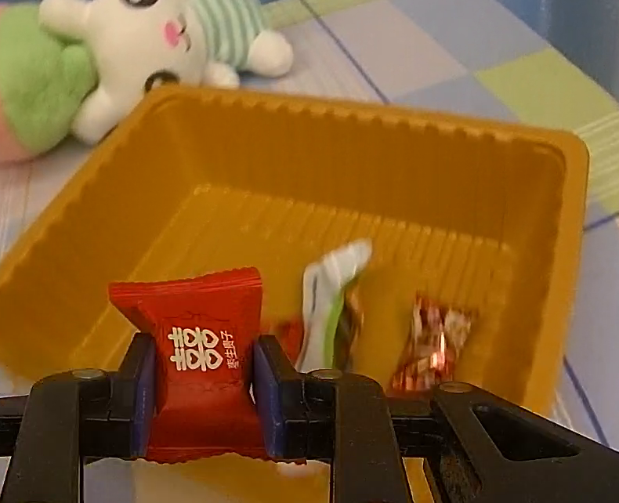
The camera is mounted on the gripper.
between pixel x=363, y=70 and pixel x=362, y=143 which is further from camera pixel x=363, y=70
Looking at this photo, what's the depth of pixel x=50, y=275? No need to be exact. 30 cm
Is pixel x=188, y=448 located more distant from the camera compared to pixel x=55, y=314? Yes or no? no
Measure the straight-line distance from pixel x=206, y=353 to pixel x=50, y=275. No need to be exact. 20 cm
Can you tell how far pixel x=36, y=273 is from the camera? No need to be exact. 30 cm
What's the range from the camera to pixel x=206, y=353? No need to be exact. 14 cm
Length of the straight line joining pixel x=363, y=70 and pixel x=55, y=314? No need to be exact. 31 cm
